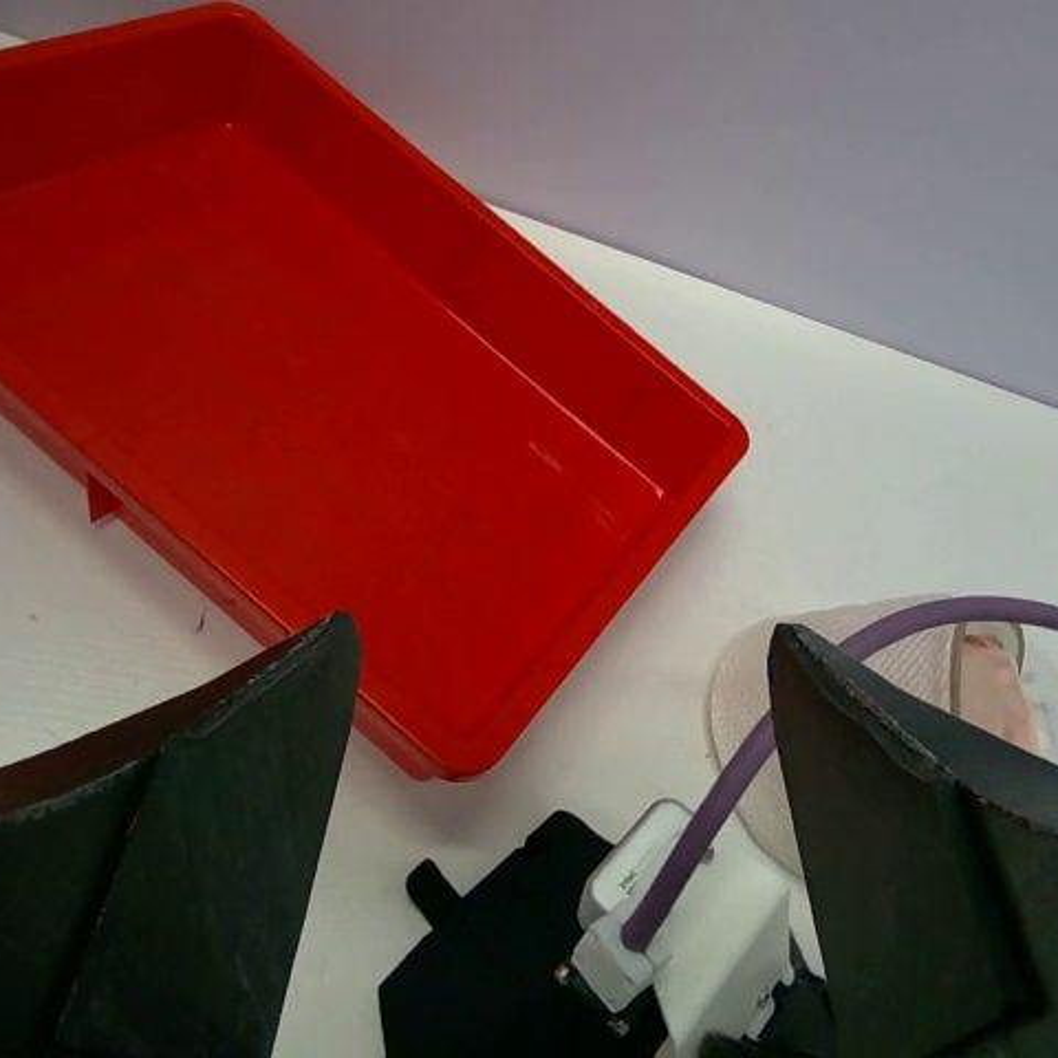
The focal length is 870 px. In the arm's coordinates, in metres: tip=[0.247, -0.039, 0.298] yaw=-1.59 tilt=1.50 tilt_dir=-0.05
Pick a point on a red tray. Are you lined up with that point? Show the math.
Red tray: at (294, 353)
Where the gripper would land if lowered straight down: (306, 929)
Offset right in the image: about -0.072 m
Offset up in the image: about 0.311 m
Image right, in the arm's axes = (cos(yaw), sin(yaw)) = (cos(-1.59), sin(-1.59)) = (-0.019, -1.000)
Image up, in the arm's axes = (-sin(yaw), cos(yaw)) = (1.000, -0.019)
Move = offset right * image right + offset up * image up = -0.072 * (-0.019, -1.000) + 0.311 * (1.000, -0.019) = (0.312, 0.066) m
New position = tip + move = (0.247, -0.039) + (0.312, 0.066) = (0.559, 0.027) m
Distance to move = sqrt(0.312^2 + 0.066^2) = 0.319 m
Lined up (within 0.02 m)? 0.319 >= 0.02, so no
